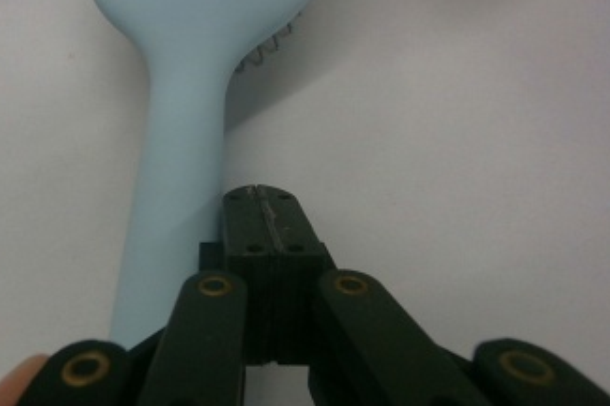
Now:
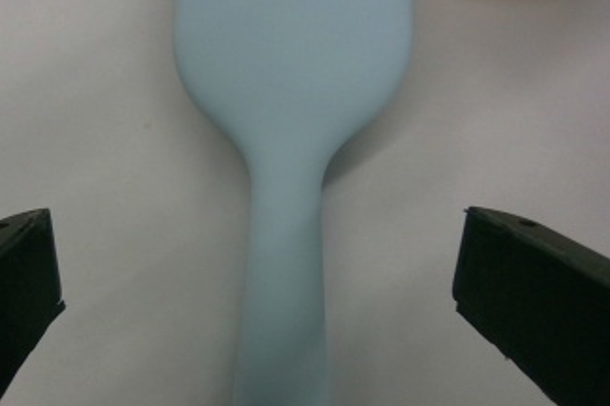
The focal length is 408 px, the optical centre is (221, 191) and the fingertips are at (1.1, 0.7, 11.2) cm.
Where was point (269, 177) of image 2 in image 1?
[169, 80]
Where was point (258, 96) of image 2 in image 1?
out of view
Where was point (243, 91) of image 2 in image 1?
out of view
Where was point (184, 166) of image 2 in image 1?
[105, 96]
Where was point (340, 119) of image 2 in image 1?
[247, 19]
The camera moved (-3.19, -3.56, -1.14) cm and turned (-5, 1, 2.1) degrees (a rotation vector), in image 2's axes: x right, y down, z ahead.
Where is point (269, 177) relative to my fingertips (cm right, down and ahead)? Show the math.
Same point in image 1: (169, 80)
Lens distortion: small
Corrected for the turn = (169, 80) rotated by (5, -1, -2.1) degrees = (155, 43)
Shift in y = 43 - 177 = -134 px
Pixels from centre = 43 - 191 = -148 px
Depth = (focal length · move down - pixels from centre · move ahead) / shift = (408 · (-3.56) - (-148) · (-1.14)) / (-134) = (-1452.48 - 168.72) / (-134) = -1621.2 / (-134) = 12.1 cm
Right of the camera = (x - centre x) · depth / focal length = (269 - 221) · 12.1 / 408 = 1.4 cm
Down from the camera = (y - centre y) · depth / focal length = (177 - 191) · 12.1 / 408 = -0.4 cm
Offset = (right, down, depth) - fingertips = (1.4, -0.4, 12.1) - (1.1, 0.7, 11.2) = (0.3, -1.1, 0.9) cm
Between the fingers? maybe
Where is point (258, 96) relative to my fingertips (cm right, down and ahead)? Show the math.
Same point in image 1: out of view, so can't triangulate
Depth by eye ≈ 12.0 cm
Right of the camera = (x - centre x) · depth / focal length = (258 - 221) · 12.0 / 408 = 1.1 cm
Down from the camera = (y - centre y) · depth / focal length = (96 - 191) · 12.0 / 408 = -2.8 cm
Offset = (right, down, depth) - fingertips = (1.1, -2.8, 12.0) - (1.1, 0.7, 11.2) = (0.0, -3.5, 0.8) cm
Between the fingers? no
